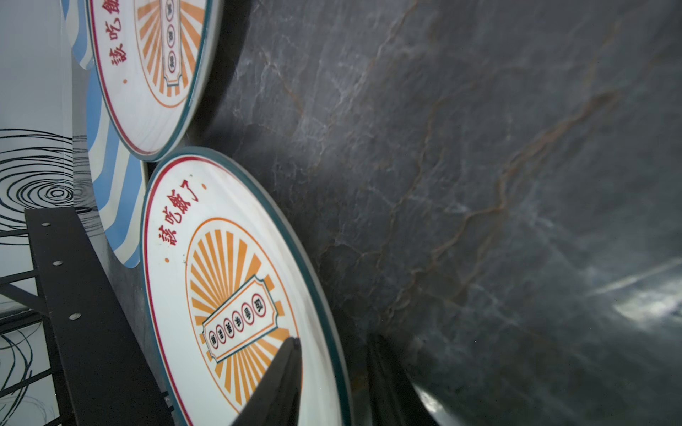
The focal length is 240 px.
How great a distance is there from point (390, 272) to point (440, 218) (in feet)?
0.088

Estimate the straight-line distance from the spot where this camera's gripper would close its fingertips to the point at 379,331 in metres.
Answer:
0.019

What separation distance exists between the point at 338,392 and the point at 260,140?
0.113 meters

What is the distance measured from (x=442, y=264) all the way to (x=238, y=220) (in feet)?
0.328

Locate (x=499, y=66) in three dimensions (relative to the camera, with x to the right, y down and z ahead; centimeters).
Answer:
(4.4, -3.7, 6.4)

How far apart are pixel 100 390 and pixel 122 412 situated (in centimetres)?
2.9

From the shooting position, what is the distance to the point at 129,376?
219 millimetres

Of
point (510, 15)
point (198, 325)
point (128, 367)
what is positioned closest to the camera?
point (510, 15)

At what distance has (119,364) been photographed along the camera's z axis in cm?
22.3

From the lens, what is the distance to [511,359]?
70 millimetres

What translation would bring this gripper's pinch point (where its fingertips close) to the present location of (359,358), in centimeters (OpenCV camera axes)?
(1.1, 0.8, 0.9)

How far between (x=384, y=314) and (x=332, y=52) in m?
0.099

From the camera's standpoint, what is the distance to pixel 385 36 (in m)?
0.081

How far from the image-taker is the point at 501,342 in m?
0.071

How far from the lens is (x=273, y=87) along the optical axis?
115 millimetres

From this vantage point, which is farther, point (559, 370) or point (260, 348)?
point (260, 348)

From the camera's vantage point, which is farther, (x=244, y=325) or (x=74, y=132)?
(x=74, y=132)

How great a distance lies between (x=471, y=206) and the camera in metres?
0.072

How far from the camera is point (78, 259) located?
301mm

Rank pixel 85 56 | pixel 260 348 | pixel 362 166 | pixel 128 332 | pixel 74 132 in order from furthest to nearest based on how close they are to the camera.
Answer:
1. pixel 74 132
2. pixel 85 56
3. pixel 128 332
4. pixel 260 348
5. pixel 362 166

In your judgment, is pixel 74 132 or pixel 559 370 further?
pixel 74 132

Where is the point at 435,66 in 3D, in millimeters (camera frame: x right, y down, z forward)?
(31, -42, 73)

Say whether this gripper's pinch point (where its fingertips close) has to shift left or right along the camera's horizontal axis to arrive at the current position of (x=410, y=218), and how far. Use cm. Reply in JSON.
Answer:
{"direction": "right", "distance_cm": 2.6}

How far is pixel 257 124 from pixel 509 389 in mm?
142

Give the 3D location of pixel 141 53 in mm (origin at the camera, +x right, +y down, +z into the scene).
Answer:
(-148, -114, 183)

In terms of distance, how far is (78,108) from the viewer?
0.372 m

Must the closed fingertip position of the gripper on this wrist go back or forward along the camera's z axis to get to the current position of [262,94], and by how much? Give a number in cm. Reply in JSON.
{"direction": "forward", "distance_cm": 2.5}
